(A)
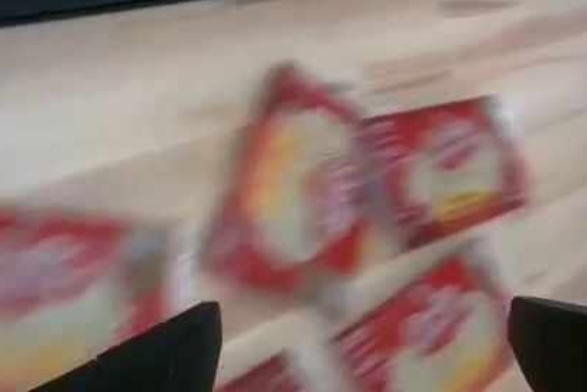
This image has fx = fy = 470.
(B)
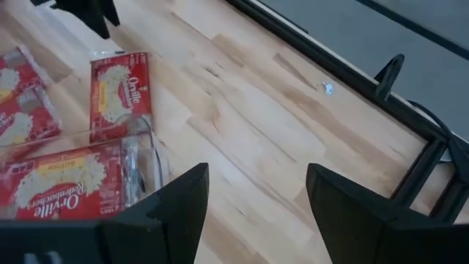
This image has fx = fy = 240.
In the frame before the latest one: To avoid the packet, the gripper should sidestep left.
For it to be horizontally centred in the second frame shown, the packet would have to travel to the right.
